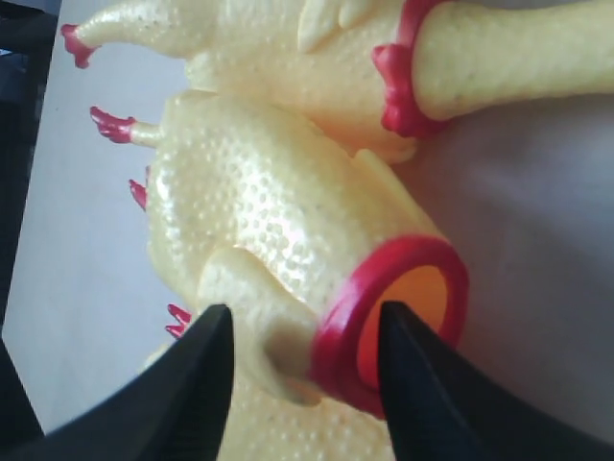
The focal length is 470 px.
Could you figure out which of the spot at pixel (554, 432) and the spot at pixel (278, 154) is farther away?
spot at pixel (278, 154)
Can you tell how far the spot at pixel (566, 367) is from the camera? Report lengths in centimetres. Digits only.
15
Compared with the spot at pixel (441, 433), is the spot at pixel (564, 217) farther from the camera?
Yes
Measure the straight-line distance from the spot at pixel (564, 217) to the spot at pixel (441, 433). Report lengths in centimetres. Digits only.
11
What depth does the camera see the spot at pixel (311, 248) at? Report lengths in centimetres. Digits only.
11
